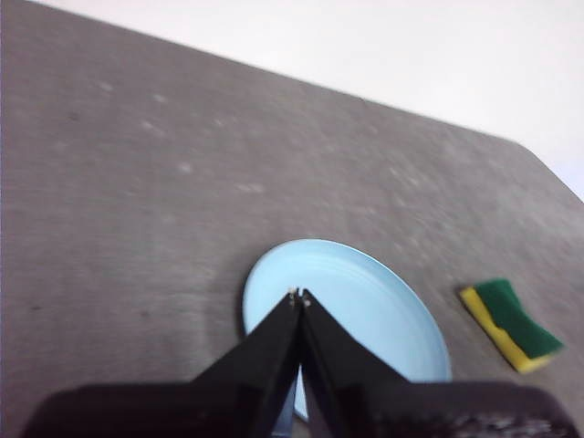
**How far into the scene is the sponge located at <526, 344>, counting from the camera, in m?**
Around 0.447 m.

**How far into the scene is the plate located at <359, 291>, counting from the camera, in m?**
Around 0.438 m.

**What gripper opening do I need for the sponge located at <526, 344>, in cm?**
Around 4.7 cm.

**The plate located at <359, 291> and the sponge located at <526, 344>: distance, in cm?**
Around 18.8 cm.

